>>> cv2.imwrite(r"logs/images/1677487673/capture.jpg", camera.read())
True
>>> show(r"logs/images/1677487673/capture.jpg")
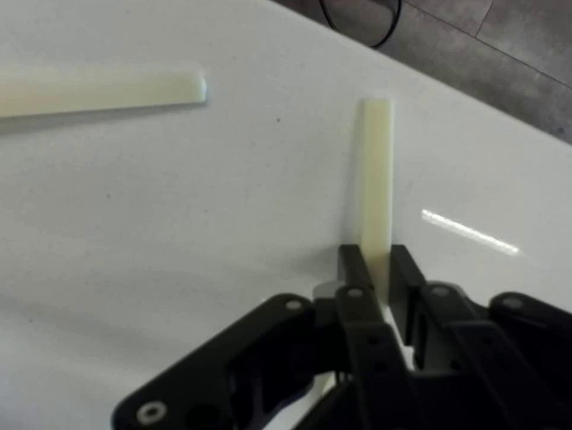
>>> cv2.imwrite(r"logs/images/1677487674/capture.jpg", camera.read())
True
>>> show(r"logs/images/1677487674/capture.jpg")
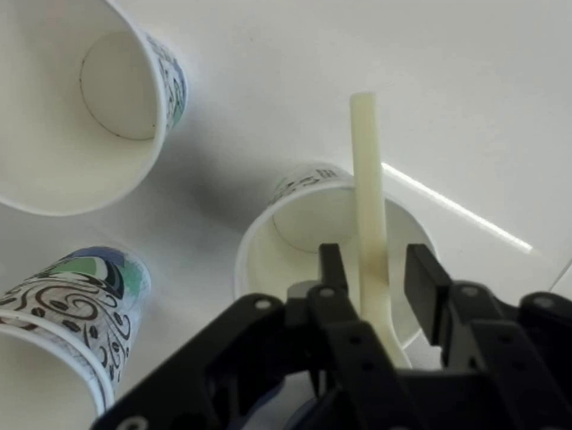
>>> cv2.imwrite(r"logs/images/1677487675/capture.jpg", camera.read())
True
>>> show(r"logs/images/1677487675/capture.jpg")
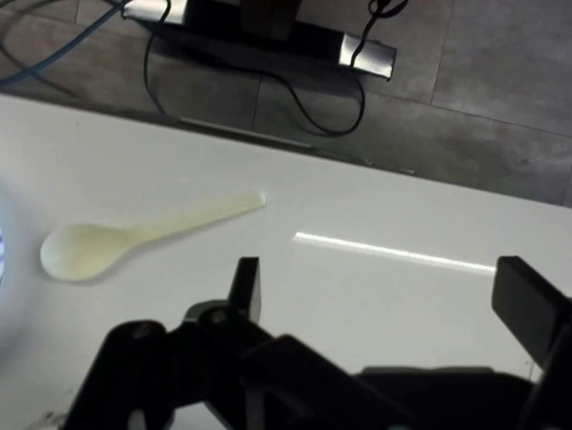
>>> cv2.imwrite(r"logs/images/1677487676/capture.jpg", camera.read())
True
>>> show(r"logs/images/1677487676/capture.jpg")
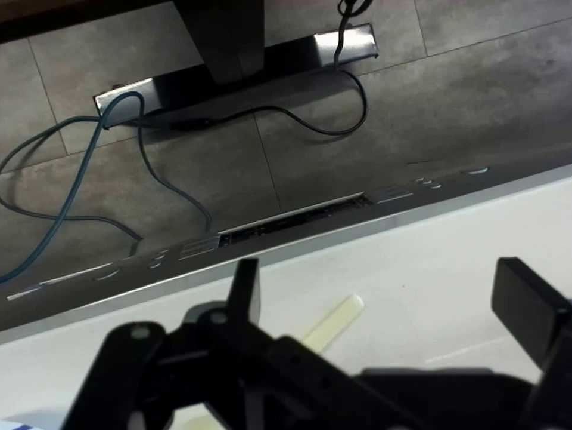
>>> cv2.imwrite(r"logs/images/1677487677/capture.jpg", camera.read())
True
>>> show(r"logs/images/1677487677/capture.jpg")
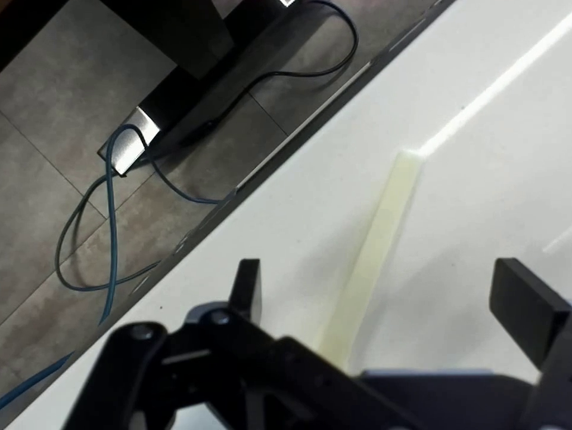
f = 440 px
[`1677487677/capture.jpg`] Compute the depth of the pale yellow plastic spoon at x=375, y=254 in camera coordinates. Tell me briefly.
About 190 millimetres.
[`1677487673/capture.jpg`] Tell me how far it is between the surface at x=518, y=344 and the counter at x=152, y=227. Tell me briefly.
About 128 millimetres apart.
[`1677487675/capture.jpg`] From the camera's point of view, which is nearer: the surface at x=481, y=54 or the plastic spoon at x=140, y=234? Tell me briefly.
The plastic spoon at x=140, y=234, it seems.
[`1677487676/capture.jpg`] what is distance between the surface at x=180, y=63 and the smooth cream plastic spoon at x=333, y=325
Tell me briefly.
Somewhere around 968 millimetres.
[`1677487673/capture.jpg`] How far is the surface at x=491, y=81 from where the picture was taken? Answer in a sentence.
It's 1024 millimetres away.
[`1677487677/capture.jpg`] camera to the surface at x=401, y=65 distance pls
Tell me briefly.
Roughly 182 millimetres.
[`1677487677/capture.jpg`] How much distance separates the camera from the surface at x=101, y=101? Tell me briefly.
Depth: 1048 millimetres.
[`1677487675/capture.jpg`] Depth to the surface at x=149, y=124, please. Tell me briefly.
Approximately 296 millimetres.
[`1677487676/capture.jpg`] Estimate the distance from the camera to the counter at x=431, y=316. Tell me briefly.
Somewhere near 258 millimetres.
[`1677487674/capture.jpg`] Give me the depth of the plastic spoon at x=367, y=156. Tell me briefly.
163 millimetres from the camera.
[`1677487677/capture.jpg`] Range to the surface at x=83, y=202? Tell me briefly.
1082 millimetres or so.
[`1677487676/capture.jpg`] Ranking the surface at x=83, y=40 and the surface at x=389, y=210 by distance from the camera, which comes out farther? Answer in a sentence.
The more distant is the surface at x=83, y=40.
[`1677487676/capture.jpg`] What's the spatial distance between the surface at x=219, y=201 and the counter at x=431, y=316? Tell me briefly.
About 910 millimetres apart.
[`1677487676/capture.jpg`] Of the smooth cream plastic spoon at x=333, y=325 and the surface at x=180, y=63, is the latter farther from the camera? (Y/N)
Y.
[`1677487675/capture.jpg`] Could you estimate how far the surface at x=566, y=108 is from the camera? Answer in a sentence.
That's 1214 millimetres.
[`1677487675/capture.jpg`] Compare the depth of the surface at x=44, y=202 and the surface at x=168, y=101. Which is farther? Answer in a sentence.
The surface at x=168, y=101 lies farther out.
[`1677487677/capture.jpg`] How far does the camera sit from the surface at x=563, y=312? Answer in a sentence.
The surface at x=563, y=312 sits about 120 millimetres away.
